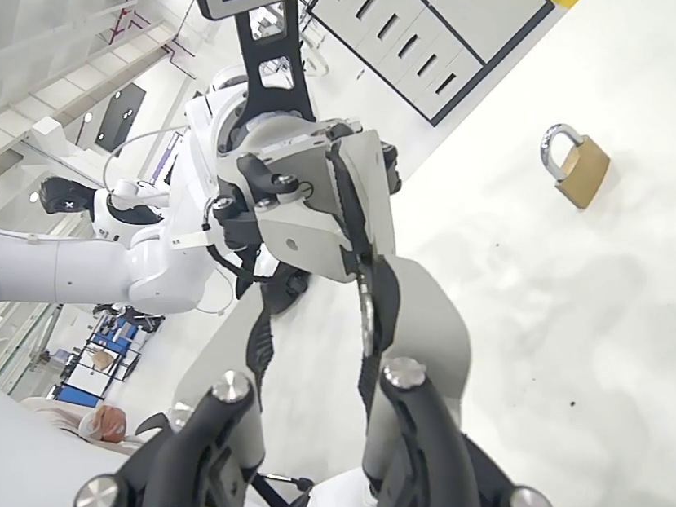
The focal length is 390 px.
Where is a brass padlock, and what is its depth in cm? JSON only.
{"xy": [575, 166], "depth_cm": 28.5}
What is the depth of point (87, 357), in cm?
440.6
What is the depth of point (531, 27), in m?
1.73
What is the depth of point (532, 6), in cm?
166.1
